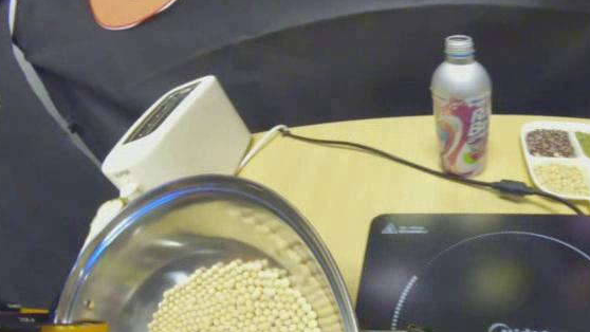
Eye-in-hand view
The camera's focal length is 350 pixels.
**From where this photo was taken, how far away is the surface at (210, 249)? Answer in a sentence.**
It's roughly 0.246 metres from the lens.

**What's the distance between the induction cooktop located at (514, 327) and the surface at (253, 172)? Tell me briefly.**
About 0.461 metres apart.

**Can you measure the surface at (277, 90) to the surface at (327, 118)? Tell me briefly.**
About 0.117 metres apart.

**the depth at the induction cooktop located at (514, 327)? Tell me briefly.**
0.187 metres.

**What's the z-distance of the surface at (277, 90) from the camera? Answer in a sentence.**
I'd estimate 0.636 metres.

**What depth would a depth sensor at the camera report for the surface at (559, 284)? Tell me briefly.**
0.194 metres from the camera.

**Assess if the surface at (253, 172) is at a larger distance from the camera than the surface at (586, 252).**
yep

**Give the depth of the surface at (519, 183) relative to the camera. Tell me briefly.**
Around 0.325 metres.

